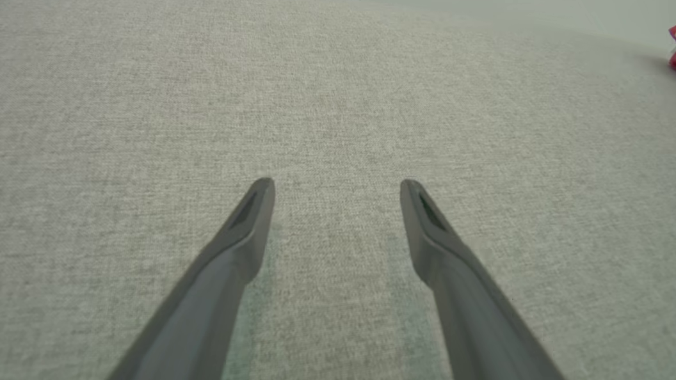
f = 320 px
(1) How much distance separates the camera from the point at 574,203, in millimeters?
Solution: From where the picture was taken, the point at 574,203 is about 155mm away.
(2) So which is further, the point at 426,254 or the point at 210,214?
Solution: When the point at 426,254 and the point at 210,214 are compared by camera distance, the farther is the point at 210,214.
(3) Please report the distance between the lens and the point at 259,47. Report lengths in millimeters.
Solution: The depth of the point at 259,47 is 191mm.
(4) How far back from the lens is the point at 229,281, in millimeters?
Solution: Along the camera's viewing axis, the point at 229,281 is 71mm out.
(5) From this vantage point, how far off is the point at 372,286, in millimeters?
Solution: The camera is separated from the point at 372,286 by 111mm.
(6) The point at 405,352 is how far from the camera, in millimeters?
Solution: Relative to the camera, the point at 405,352 sits at a depth of 101mm.
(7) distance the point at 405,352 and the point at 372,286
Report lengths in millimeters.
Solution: A string stretched from the point at 405,352 to the point at 372,286 would measure 22mm.
